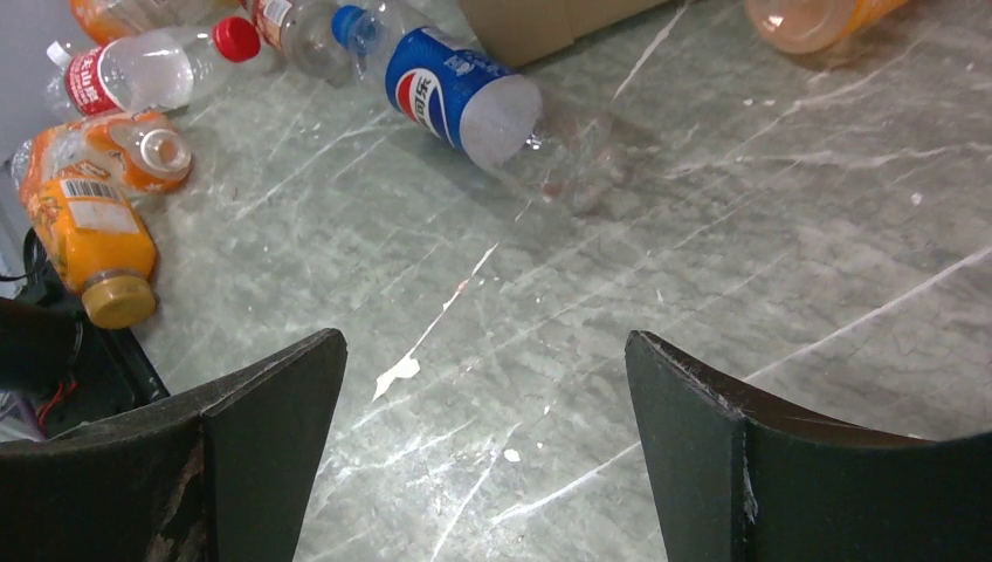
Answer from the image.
How far is the Pepsi bottle near (535, 139) laterally from where the fingertips are, in cm? Answer: 2.3 to the right
Whether the blue label near (439, 73) is to the gripper's right. Answer: Nope.
Tell me whether the jaws would still fall short of the Pepsi bottle near (535, 139) once pushed 40 cm along their axis. Answer: Nope.
How far does the TCP still need to travel forward to reach the level of the blue label near (439, 73), in cm? Answer: 18.4
